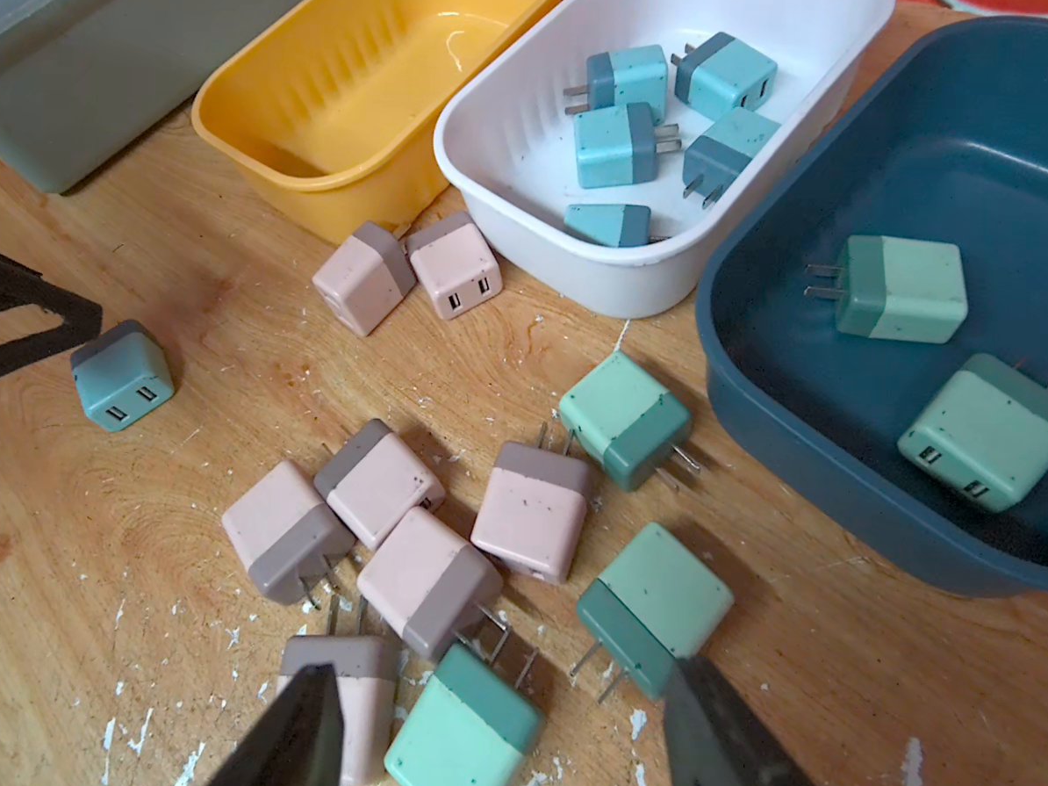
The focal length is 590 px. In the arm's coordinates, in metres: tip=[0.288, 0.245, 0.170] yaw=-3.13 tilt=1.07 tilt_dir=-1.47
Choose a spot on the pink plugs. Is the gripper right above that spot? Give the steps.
Pink plugs: pixel (426, 572)
Spot straight below the gripper: (572, 750)
Offset right in the picture ≈ -0.053 m
Offset up in the picture ≈ 0.056 m
Picture right, in the arm's axes = (cos(yaw), sin(yaw)) = (cos(-3.13), sin(-3.13)) = (-1.000, -0.012)
Picture up, in the arm's axes = (-sin(yaw), cos(yaw)) = (0.012, -1.000)
Move = offset right × picture right + offset up × picture up = -0.053 × (-1.000, -0.012) + 0.056 × (0.012, -1.000) = (0.054, -0.055) m
Target = tip + move = (0.288, 0.245) + (0.054, -0.055) = (0.342, 0.190) m
Distance to move = √(0.054² + (-0.055)²) = 0.077 m
Lined up (within 0.02 m)? 0.077 ≥ 0.02, so no
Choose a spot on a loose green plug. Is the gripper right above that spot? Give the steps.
Loose green plug: pixel (466, 746)
Spot straight below the gripper: (572, 750)
Offset right in the picture ≈ -0.035 m
Offset up in the picture ≈ 0.000 m
Picture right, in the arm's axes = (cos(yaw), sin(yaw)) = (cos(-3.13), sin(-3.13)) = (-1.000, -0.012)
Picture up, in the arm's axes = (-sin(yaw), cos(yaw)) = (0.012, -1.000)
Move = offset right × picture right + offset up × picture up = -0.035 × (-1.000, -0.012) + 0.000 × (0.012, -1.000) = (0.035, 0.000) m
Target = tip + move = (0.288, 0.245) + (0.035, 0.000) = (0.323, 0.245) m
Distance to move = √(0.035² + 0.000²) = 0.035 m
Lined up (within 0.02 m)? 0.035 ≥ 0.02, so no
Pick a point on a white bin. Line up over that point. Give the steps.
White bin: pixel (588, 287)
Spot straight below the gripper: (572, 750)
Offset right in the picture ≈ 0.021 m
Offset up in the picture ≈ 0.177 m
Picture right, in the arm's axes = (cos(yaw), sin(yaw)) = (cos(-3.13), sin(-3.13)) = (-1.000, -0.012)
Picture up, in the arm's axes = (-sin(yaw), cos(yaw)) = (0.012, -1.000)
Move = offset right × picture right + offset up × picture up = 0.021 × (-1.000, -0.012) + 0.177 × (0.012, -1.000) = (-0.019, -0.177) m
Target = tip + move = (0.288, 0.245) + (-0.019, -0.177) = (0.269, 0.068) m
Distance to move = √((-0.019)² + (-0.177)²) = 0.178 m
Lined up to begin with (within 0.02 m)? 0.178 ≥ 0.02, so no
